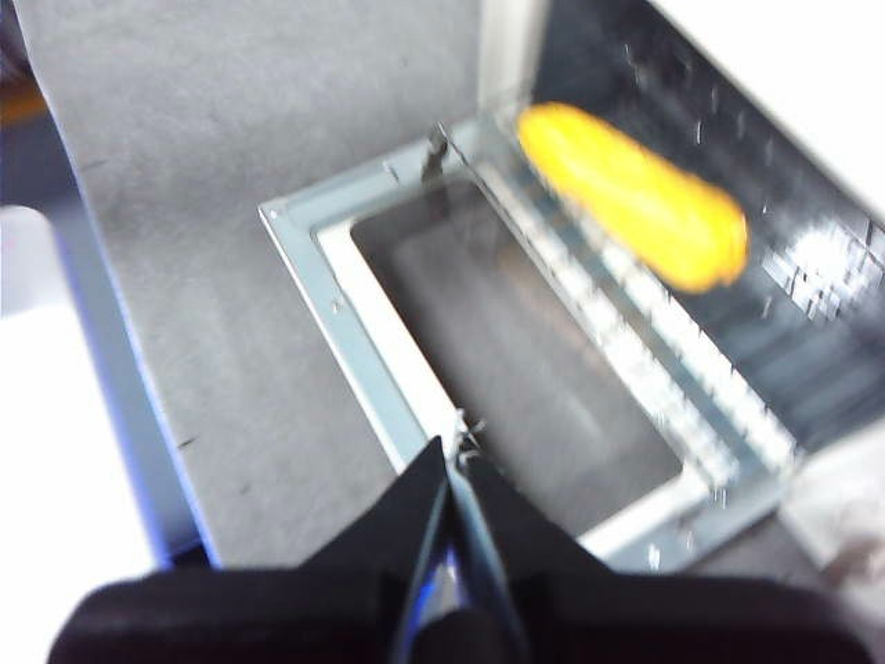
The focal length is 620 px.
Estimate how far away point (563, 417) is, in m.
0.364
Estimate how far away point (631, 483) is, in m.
0.347
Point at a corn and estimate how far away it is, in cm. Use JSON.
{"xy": [635, 194], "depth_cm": 30.2}
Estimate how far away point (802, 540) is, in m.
0.334
